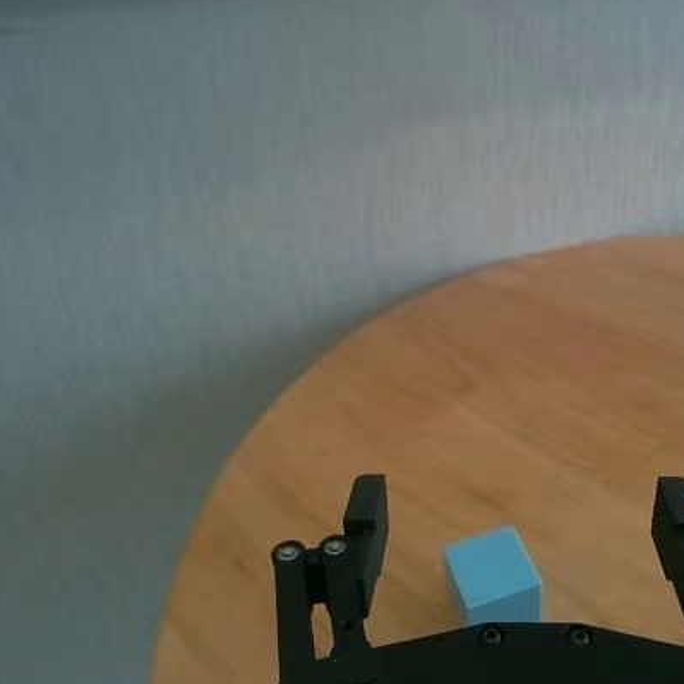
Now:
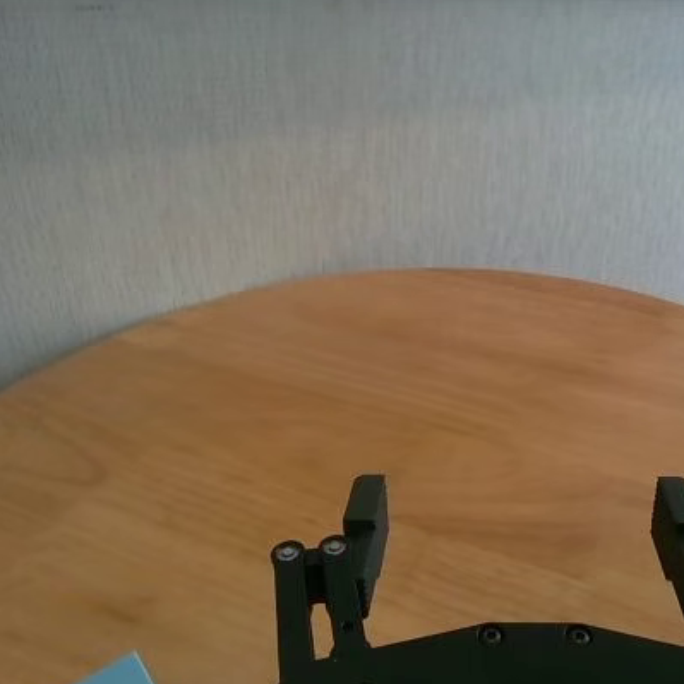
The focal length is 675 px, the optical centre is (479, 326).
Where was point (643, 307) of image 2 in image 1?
out of view
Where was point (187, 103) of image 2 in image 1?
[558, 67]
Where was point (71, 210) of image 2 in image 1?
[455, 161]
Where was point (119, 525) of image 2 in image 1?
[483, 429]
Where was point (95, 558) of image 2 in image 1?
[466, 451]
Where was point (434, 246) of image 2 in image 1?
out of view
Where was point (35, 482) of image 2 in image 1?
[419, 383]
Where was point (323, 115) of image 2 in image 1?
[677, 77]
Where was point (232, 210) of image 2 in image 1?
[582, 167]
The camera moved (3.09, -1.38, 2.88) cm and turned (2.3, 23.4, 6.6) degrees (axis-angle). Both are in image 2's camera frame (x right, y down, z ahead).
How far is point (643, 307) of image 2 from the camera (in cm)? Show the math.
Match in image 1: out of view, so can't triangulate
Depth by eye ≈ 53.7 cm
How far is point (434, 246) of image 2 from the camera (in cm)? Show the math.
Match in image 1: out of view, so can't triangulate
Depth by eye ≈ 64.6 cm
